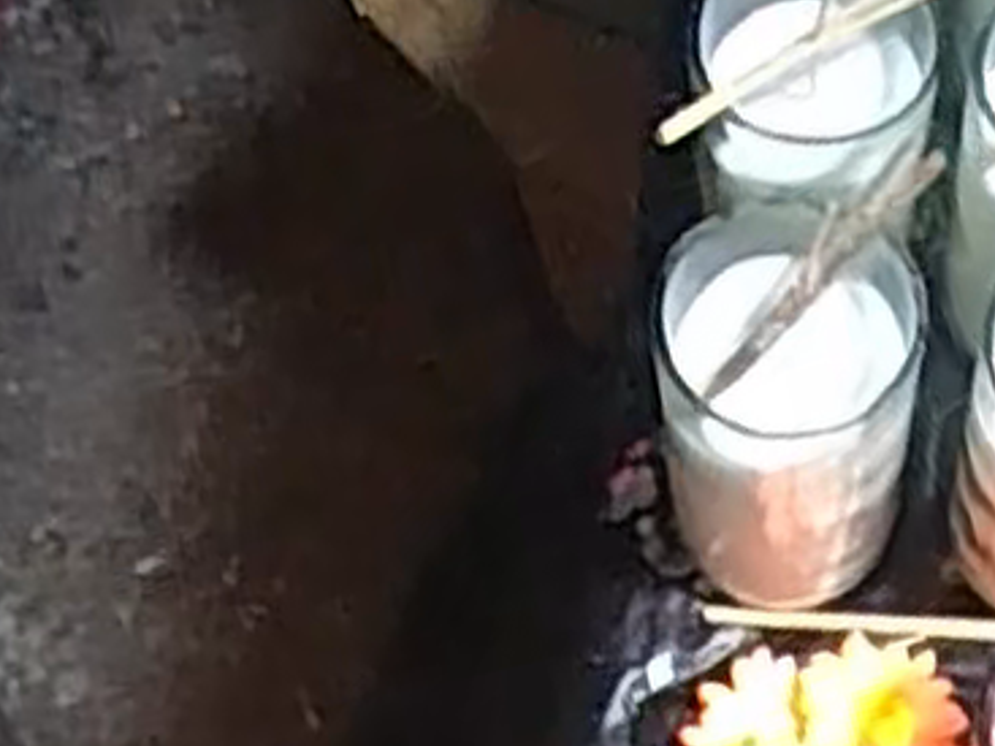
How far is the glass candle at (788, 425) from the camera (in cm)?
55.0
